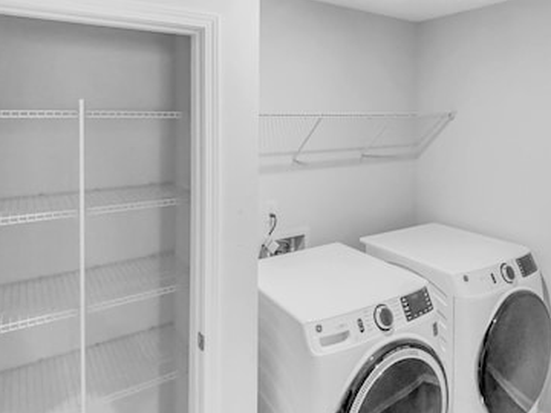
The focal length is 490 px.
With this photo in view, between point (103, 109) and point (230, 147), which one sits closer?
point (230, 147)

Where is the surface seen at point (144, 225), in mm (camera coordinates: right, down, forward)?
(-580, 91, 2180)

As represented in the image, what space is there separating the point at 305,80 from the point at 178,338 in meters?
1.51

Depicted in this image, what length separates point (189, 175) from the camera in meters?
2.02

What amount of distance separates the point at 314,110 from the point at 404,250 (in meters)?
0.91

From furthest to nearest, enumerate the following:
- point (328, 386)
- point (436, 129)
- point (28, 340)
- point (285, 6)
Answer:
1. point (436, 129)
2. point (285, 6)
3. point (28, 340)
4. point (328, 386)

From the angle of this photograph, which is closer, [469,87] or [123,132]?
[123,132]

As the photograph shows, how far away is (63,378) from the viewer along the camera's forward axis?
200 cm

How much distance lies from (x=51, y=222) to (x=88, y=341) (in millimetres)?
537

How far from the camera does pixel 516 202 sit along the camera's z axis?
269 centimetres

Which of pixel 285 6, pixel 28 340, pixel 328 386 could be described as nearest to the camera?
pixel 328 386

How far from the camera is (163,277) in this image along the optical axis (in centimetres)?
219

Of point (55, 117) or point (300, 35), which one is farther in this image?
point (300, 35)

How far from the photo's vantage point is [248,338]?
1.72m

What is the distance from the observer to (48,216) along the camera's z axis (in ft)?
5.36

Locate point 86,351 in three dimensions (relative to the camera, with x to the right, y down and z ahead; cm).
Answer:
(-81, 63, 207)

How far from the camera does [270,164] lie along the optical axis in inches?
104

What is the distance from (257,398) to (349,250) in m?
0.91

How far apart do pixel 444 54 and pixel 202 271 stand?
2.22 meters

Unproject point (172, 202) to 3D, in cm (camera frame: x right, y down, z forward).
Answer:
(-40, -1, 191)

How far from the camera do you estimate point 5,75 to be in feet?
5.99

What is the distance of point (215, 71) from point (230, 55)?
0.08 metres

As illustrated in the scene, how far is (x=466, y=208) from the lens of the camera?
9.72ft
